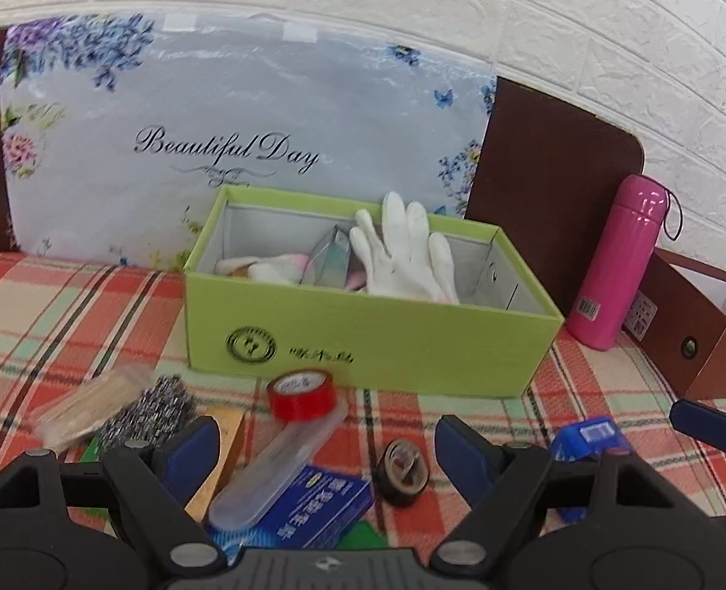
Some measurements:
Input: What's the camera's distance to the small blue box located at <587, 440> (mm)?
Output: The small blue box located at <587, 440> sits about 281 millimeters away.
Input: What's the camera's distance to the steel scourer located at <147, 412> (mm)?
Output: The steel scourer located at <147, 412> sits about 213 millimeters away.
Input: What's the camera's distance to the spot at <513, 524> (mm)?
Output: The spot at <513, 524> sits about 68 millimeters away.
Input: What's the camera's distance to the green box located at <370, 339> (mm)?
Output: The green box located at <370, 339> sits about 322 millimeters away.
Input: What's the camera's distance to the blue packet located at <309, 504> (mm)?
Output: The blue packet located at <309, 504> sits about 221 millimeters away.
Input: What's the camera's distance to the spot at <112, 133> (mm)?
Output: The spot at <112, 133> sits about 364 millimeters away.
